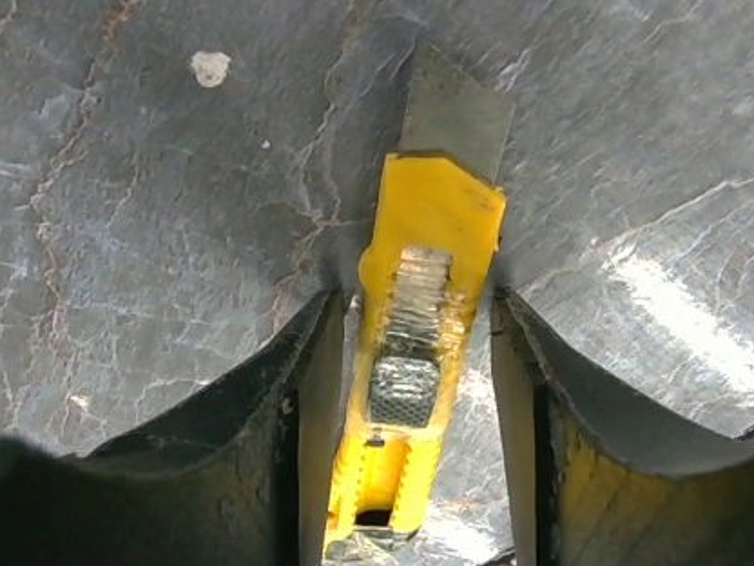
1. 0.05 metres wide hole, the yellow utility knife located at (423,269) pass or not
Yep
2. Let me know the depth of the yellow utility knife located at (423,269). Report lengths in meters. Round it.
The yellow utility knife located at (423,269) sits about 0.13 metres away.
